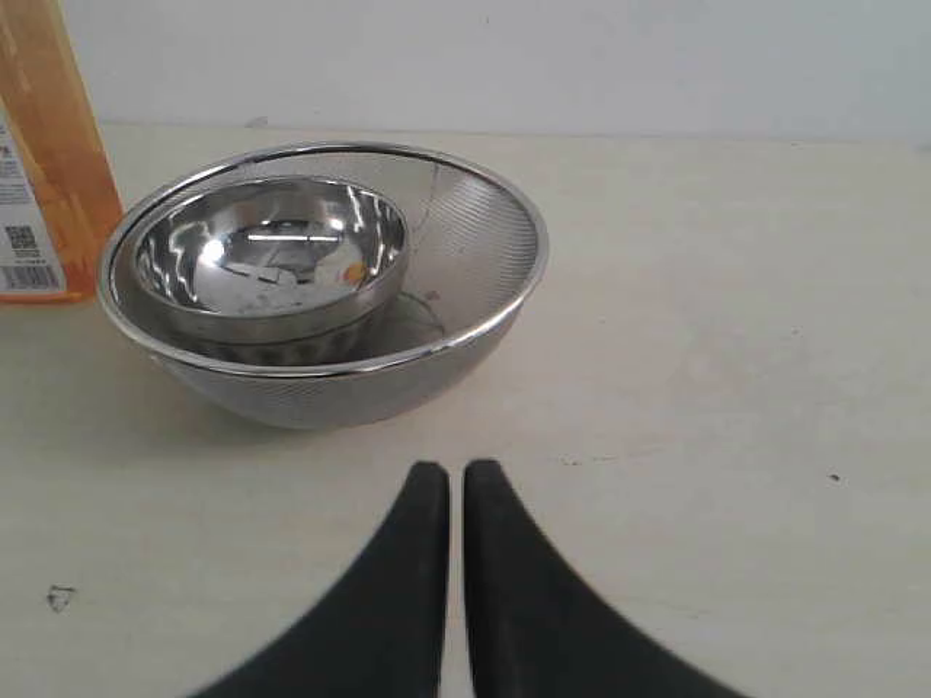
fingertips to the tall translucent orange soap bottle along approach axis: 30.2 centimeters
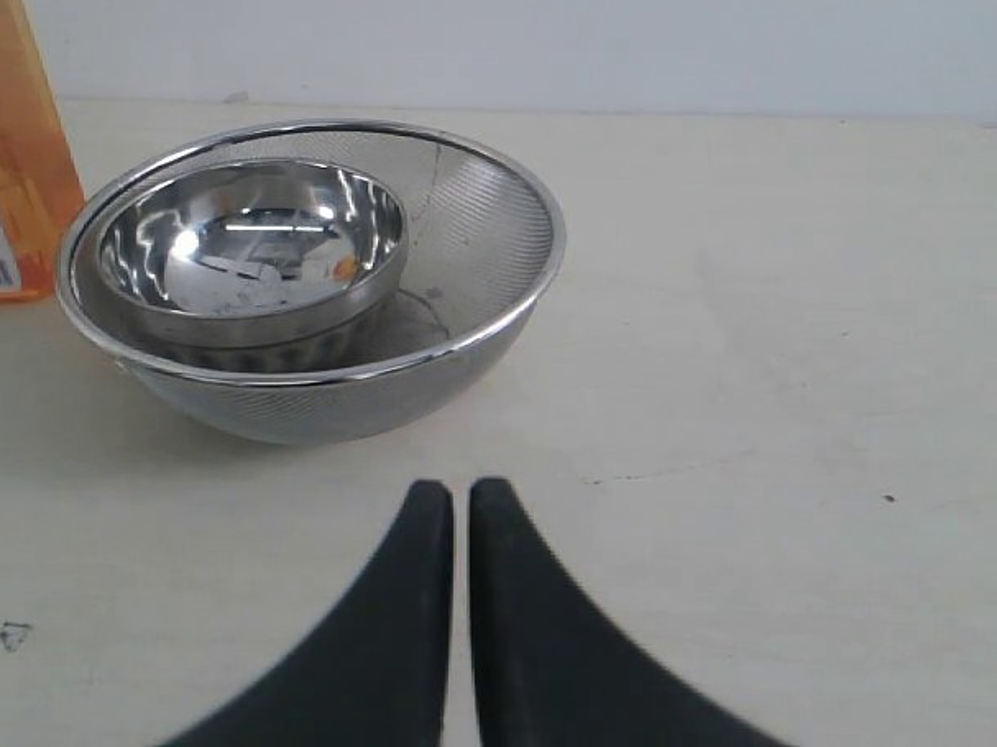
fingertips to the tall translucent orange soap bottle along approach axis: 30.2 centimeters
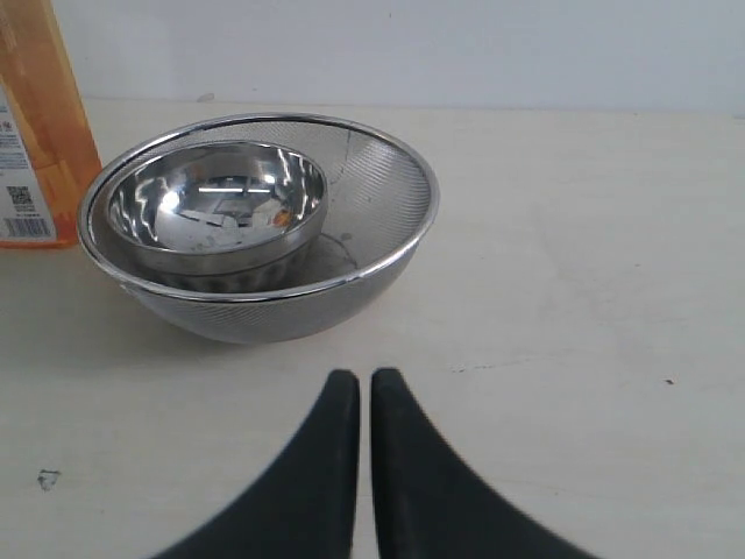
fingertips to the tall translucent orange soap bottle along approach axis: 30.3 centimeters
